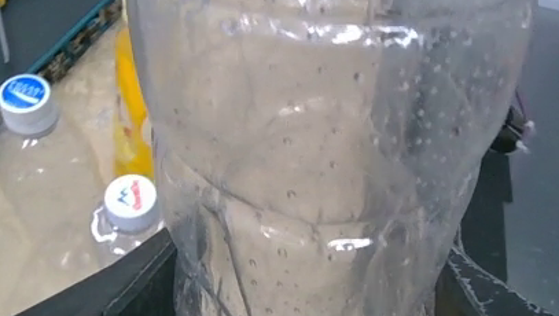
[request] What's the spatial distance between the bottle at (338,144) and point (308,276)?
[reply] 0.9 inches
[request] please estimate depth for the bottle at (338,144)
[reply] 3.0 inches
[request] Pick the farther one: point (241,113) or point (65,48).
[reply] point (65,48)
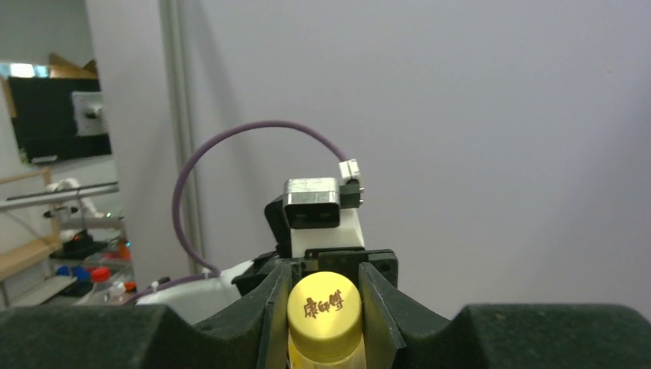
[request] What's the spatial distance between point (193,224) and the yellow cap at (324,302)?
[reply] 26.3 inches
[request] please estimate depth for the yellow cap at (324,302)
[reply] 4.3 inches
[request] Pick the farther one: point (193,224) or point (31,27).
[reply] point (31,27)
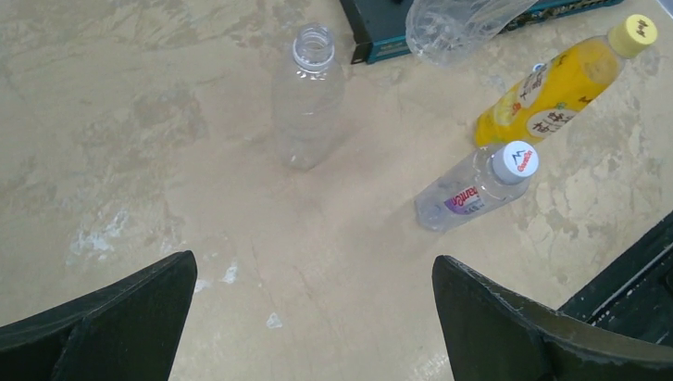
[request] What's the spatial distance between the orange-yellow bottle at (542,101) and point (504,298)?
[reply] 14.6 inches
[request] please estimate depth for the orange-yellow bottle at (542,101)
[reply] 16.0 inches
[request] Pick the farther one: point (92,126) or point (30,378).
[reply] point (92,126)
